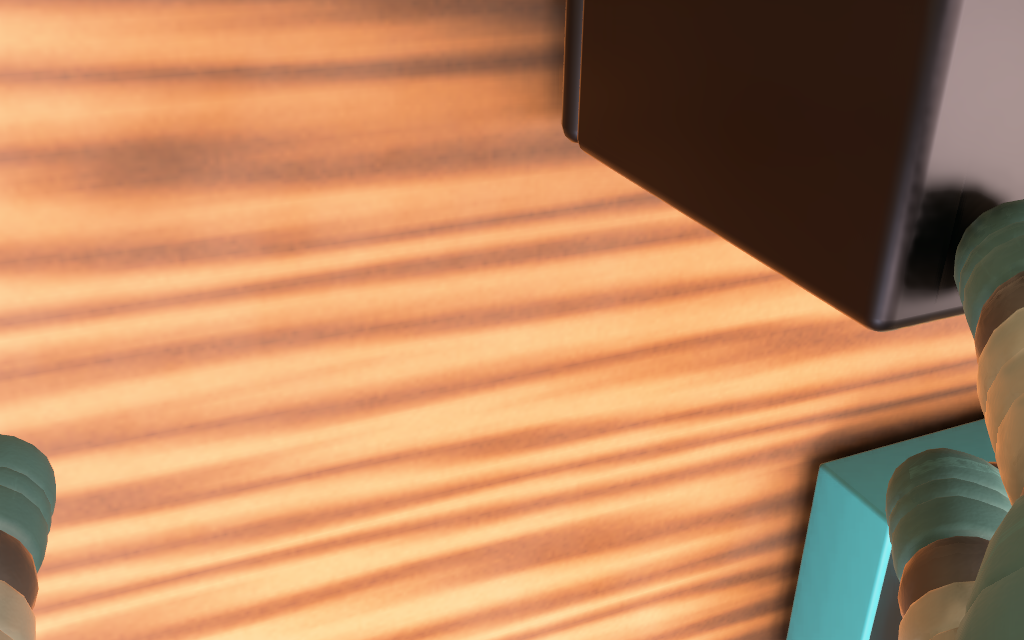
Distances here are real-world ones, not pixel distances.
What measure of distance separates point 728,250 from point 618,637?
0.124m

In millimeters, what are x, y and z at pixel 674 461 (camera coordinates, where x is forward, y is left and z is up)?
(269, -45, -39)

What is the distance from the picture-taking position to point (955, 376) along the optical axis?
30.3 cm

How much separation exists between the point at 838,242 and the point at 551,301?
107 mm

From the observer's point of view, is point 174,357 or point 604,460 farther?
point 604,460

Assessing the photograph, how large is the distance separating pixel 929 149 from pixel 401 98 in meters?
0.109

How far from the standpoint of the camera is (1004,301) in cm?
10.1

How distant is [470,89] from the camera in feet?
0.650

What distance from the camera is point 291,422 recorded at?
21.5 cm

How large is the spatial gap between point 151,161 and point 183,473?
0.069 m

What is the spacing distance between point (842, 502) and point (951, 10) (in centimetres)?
19.3

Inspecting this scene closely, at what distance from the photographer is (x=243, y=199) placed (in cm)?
18.9

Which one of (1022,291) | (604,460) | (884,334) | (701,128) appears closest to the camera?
(1022,291)

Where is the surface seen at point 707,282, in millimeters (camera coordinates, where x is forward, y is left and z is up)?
(246, -49, 9)

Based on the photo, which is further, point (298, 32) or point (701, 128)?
point (298, 32)

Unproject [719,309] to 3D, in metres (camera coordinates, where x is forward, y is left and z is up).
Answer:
(0.251, -0.054, 0.003)

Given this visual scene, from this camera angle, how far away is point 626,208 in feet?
0.742

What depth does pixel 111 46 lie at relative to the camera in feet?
0.553

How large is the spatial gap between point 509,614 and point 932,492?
0.163 m

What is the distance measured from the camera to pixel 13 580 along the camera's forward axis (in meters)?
0.114

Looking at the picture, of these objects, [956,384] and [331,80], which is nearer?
[331,80]

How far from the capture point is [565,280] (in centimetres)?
22.8

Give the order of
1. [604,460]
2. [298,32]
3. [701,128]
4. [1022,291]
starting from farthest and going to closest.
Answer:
[604,460] > [298,32] > [701,128] > [1022,291]
